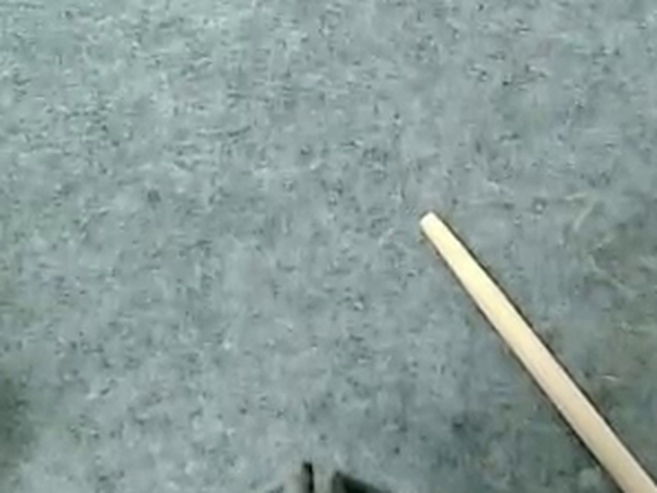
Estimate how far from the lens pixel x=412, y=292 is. 19.3 cm
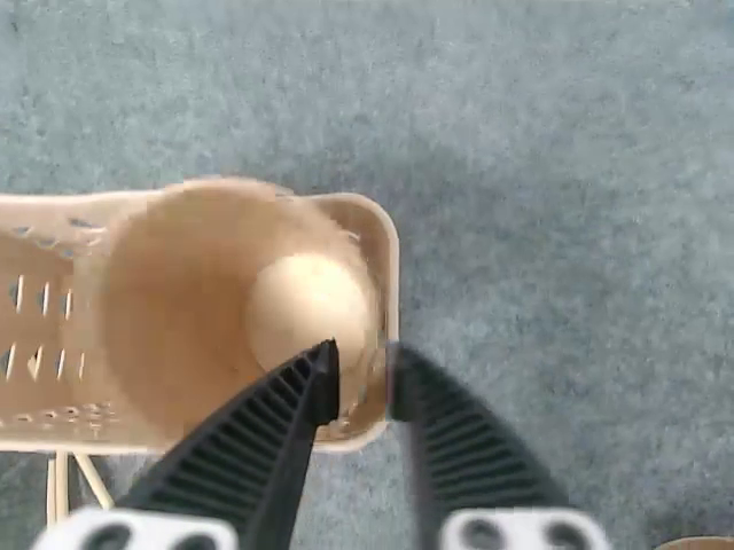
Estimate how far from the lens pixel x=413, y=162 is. 32.3 cm
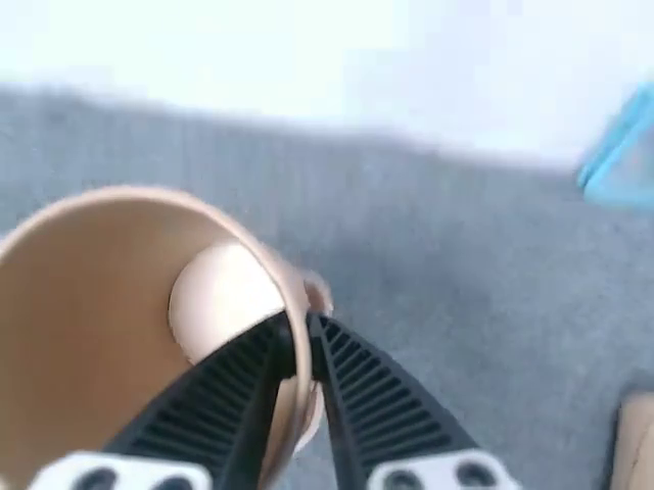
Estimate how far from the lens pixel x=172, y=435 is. 8.5 cm
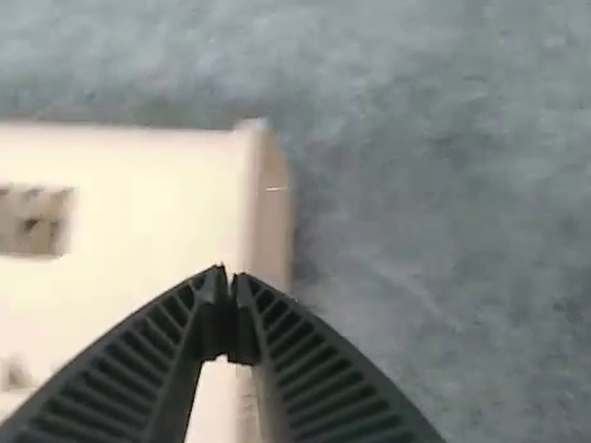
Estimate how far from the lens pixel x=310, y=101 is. 23.0 cm
